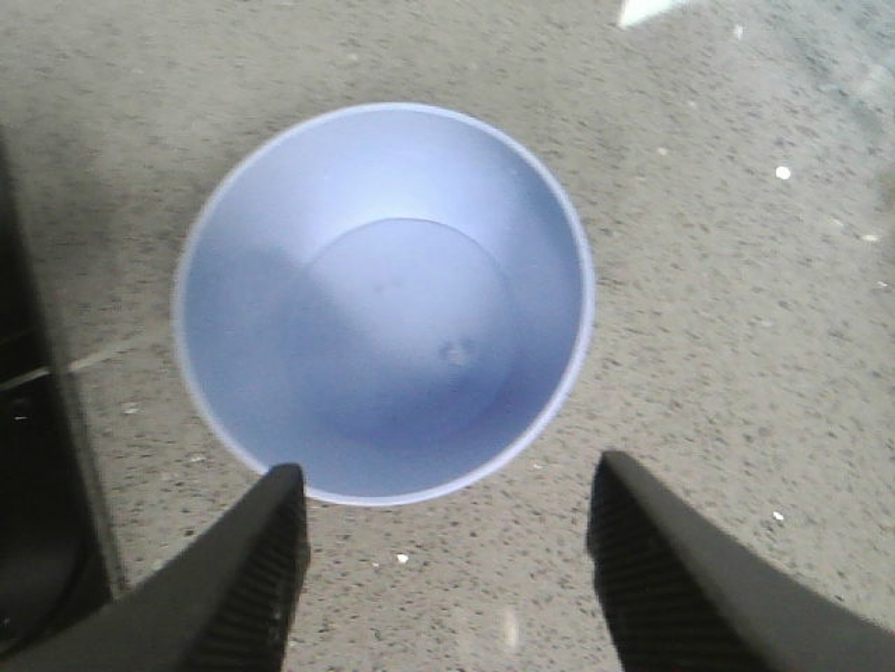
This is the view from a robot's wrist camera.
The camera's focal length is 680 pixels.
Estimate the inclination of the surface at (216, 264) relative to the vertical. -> 17 degrees
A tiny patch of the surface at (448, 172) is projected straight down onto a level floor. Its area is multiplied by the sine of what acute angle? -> 12 degrees
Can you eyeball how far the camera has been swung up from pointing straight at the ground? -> 15 degrees
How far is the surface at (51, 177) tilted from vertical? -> 90 degrees
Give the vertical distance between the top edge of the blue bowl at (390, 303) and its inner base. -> 7.0 cm
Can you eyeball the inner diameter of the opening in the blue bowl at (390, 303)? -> 14.5 cm
